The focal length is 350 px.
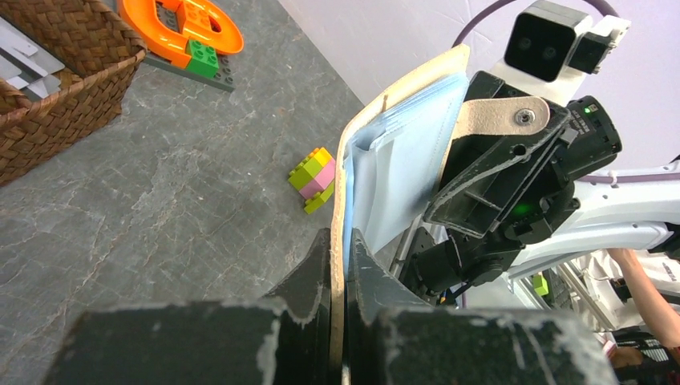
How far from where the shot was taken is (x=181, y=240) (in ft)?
0.96

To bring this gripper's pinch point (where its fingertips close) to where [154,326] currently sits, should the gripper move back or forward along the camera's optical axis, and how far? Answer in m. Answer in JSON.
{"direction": "back", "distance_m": 0.117}

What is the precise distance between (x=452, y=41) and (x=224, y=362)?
2.322 feet

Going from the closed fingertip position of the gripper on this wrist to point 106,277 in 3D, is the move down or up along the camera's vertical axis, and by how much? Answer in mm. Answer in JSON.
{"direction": "down", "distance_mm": 40}

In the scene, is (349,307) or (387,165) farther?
(387,165)

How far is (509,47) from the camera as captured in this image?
0.26 metres

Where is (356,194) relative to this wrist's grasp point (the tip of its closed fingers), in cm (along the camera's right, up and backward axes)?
(0.6, 1.8, 1.5)

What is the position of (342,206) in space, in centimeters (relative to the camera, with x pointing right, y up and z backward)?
(-0.1, -0.4, -11.4)

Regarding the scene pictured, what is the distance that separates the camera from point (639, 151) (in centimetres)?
61.9

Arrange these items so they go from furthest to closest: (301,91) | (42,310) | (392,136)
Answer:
(301,91)
(42,310)
(392,136)

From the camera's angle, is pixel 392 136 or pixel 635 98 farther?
pixel 635 98

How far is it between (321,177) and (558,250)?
317 millimetres

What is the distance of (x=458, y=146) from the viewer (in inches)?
9.24

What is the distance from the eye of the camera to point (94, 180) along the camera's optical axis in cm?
26.6

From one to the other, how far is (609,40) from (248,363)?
278mm

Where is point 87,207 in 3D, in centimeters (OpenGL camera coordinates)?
(-19.0, -1.0, -25.4)

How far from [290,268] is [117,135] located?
0.655 ft

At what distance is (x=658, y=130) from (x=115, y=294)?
80.8cm

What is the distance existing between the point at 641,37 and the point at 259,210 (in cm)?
64.7

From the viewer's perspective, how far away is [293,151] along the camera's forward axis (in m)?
0.47

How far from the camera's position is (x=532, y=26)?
23.5 centimetres

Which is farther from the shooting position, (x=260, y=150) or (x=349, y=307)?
(x=260, y=150)

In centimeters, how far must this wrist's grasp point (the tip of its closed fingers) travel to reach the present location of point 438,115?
6.9

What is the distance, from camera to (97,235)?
0.816ft

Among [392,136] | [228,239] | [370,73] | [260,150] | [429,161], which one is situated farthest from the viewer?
[370,73]

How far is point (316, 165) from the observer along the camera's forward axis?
0.43 meters

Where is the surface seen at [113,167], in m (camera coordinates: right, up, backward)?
(-0.190, 0.022, -0.282)
